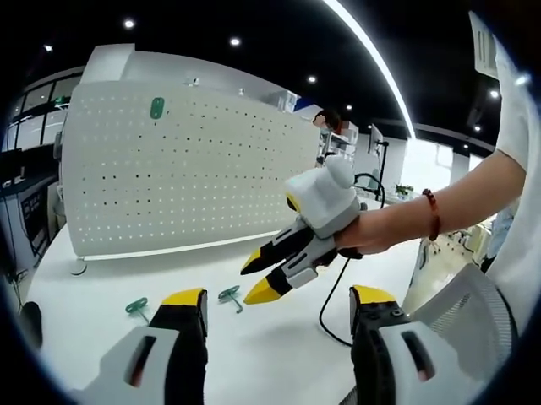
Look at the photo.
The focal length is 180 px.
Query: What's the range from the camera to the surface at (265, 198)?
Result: 19.7 inches
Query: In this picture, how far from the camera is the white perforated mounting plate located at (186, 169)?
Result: 13.2 inches
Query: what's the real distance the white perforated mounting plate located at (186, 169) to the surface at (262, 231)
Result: 11.4 inches
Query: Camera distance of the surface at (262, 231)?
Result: 21.0 inches
